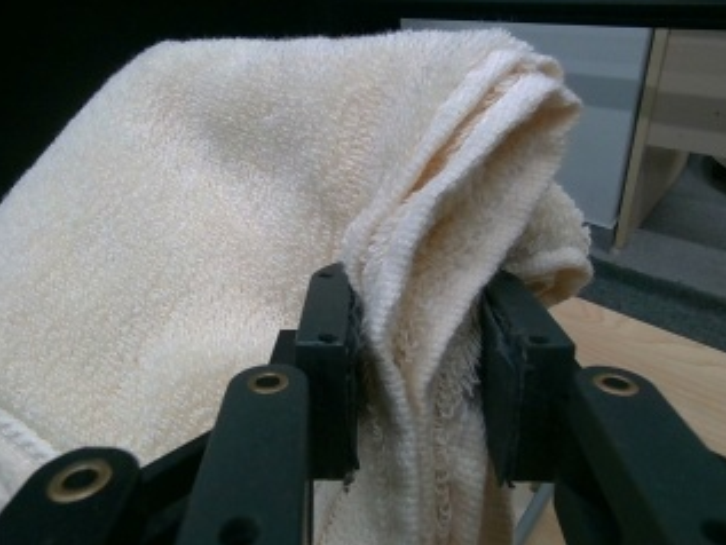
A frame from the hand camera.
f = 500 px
Out of point x=470, y=241 and point x=612, y=182, which one is the farther away?
point x=612, y=182
depth of the doubled hem at pixel x=415, y=330
85 millimeters
Which one is farther, camera-wise: point x=658, y=191 or point x=564, y=120?
point x=658, y=191
How far apart are the doubled hem at pixel x=415, y=330 and point x=470, y=241 in real space, point to point?
18 millimeters
Point x=628, y=395 — depth?
66 millimeters
